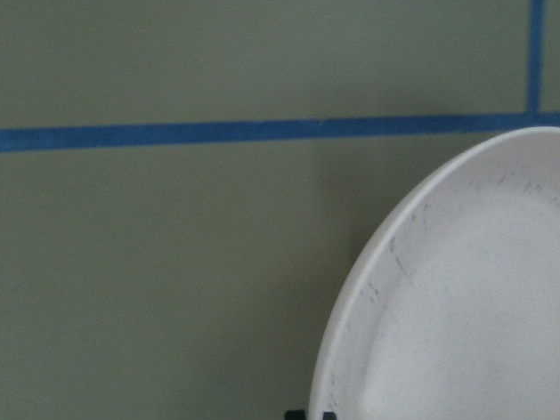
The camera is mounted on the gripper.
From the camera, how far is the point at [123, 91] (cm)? It's roughly 20.0 centimeters from the lens.
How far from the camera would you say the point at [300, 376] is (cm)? It's about 22.9 centimeters away.
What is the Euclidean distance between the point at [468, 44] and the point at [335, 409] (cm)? Roughly 21.1 centimeters in a straight line.
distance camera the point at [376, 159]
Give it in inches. I'd say 9.1 inches.
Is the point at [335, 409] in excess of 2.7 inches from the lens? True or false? True.
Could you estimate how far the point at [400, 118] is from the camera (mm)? 234 millimeters.
